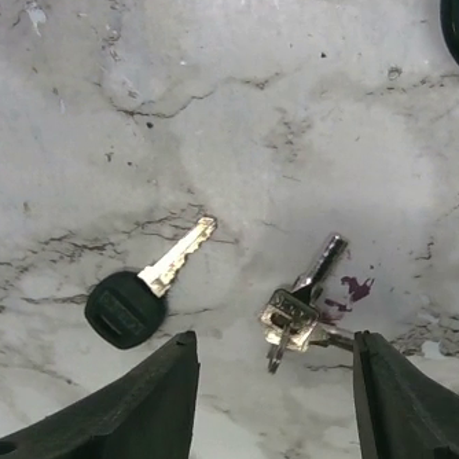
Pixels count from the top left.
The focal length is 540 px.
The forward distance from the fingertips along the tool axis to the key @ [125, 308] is 35 millimetres.
